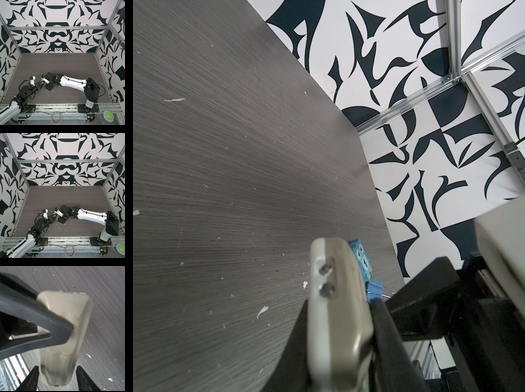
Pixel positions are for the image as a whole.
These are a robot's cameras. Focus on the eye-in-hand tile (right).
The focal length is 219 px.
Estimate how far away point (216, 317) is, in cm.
17.9
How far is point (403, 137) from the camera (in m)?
0.882
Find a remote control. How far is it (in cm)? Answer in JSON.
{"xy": [335, 298], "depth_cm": 7.0}
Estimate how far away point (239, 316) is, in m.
0.196
